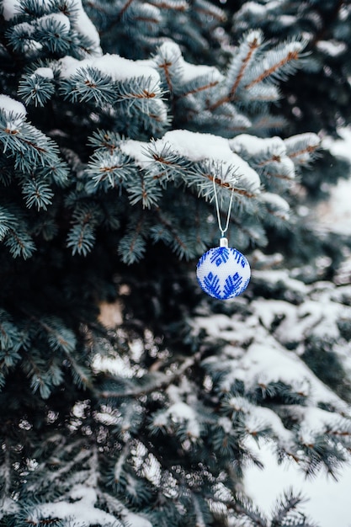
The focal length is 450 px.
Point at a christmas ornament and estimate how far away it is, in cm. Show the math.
Pixel: (223, 265)
Edges: (214, 178), (224, 299)
Apparent size = sqrt((224 - 214)**2 + (299 - 178)**2) = 121 px
Actual size ~ 14.3 cm
Depth = focal length * actual size / apparent size = 450 * 14.3 / 121 = 53.2 cm
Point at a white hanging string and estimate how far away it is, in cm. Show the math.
Pixel: (218, 210)
Edges: (214, 177), (223, 236)
Apparent size = sqrt((223 - 214)**2 + (236 - 177)**2) = 60 px
Actual size ~ 7.4 cm
Depth = focal length * actual size / apparent size = 450 * 7.4 / 60 = 55.5 cm
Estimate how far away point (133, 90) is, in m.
0.501
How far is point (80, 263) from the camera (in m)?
0.796
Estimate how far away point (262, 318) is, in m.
0.792
